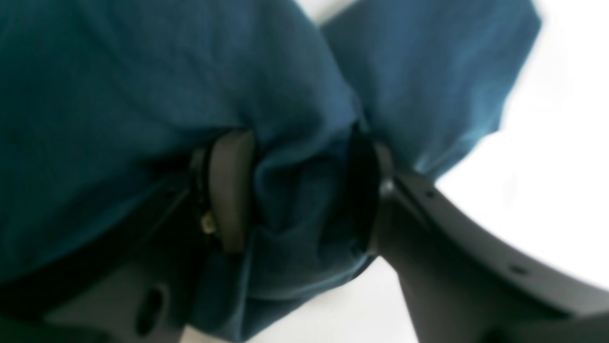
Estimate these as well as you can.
1. What's the range from the camera to point [106, 48]? Tell me briefly.
Maybe 90 mm.
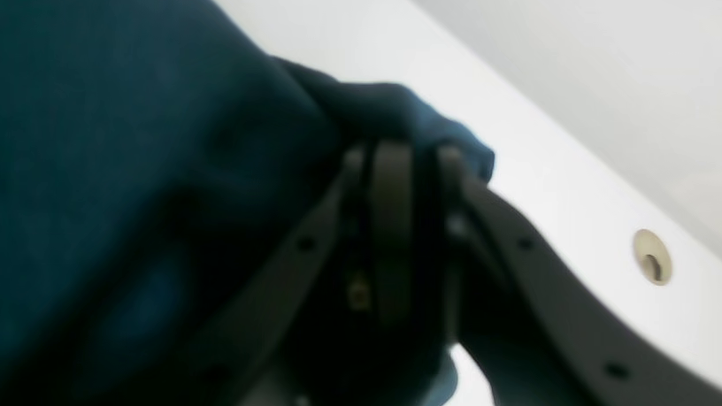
2. What's the range from the camera to point [648, 137]? Tell me briefly.
Maybe 548 mm.
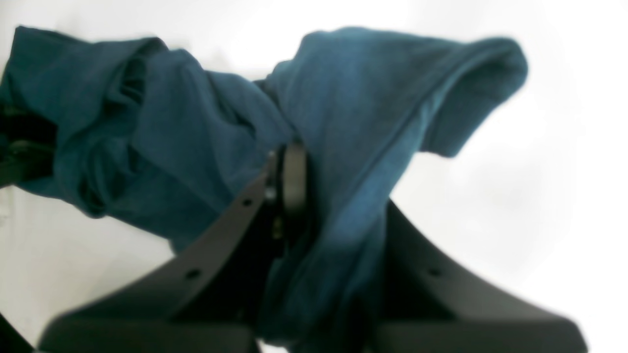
3. What's the range from the camera to point [305, 26]? Tell me briefly.
Maybe 240 mm.
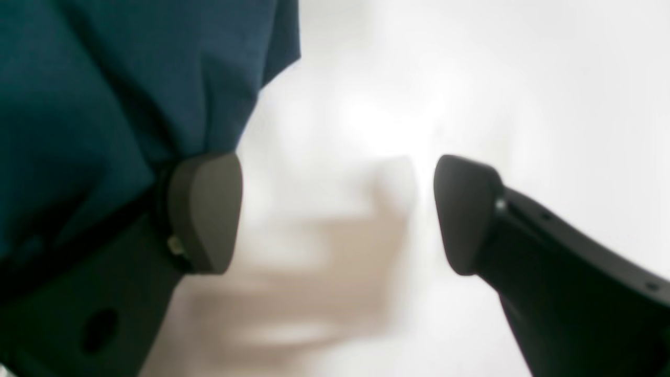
4. What's the range from the camera to point [315, 286]? Tell me briefly.
Maybe 125 mm.
